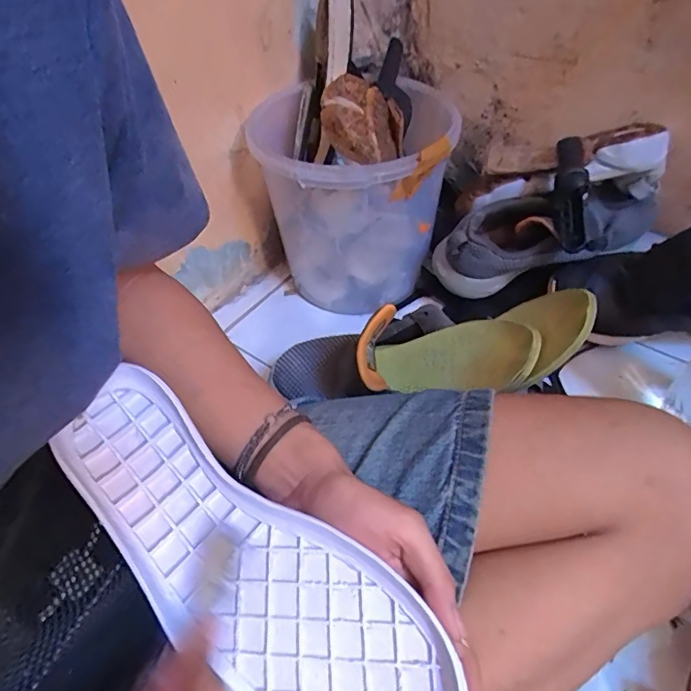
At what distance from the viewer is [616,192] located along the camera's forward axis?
0.616 metres

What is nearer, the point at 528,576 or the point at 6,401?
the point at 6,401

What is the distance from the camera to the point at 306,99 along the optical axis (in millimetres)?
611

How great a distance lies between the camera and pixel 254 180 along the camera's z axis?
65.9cm

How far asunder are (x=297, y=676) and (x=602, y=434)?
0.222 meters

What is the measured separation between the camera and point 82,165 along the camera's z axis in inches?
9.04

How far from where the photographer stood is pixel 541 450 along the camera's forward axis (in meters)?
0.313

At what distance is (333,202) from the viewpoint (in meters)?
0.579

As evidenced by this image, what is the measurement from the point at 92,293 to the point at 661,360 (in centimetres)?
62.6

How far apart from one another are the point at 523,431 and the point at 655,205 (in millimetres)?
460

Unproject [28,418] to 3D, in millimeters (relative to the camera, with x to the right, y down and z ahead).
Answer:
(-151, 34, 231)

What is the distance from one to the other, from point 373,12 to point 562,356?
1.828 feet

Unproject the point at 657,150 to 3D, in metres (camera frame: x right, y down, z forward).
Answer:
(0.356, -0.222, 0.554)

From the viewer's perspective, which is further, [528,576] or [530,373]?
[530,373]

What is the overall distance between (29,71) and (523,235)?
1.816 feet

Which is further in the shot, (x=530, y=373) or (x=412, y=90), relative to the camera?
(x=412, y=90)

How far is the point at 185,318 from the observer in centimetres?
37.7

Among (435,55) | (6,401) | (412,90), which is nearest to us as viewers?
(6,401)

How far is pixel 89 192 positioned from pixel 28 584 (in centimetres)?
19.2

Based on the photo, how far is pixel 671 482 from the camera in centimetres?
28.1

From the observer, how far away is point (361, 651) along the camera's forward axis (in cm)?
25.1

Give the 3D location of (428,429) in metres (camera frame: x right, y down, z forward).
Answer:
(0.057, 0.057, 0.334)

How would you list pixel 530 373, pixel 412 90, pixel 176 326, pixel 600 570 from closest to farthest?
pixel 600 570, pixel 176 326, pixel 530 373, pixel 412 90
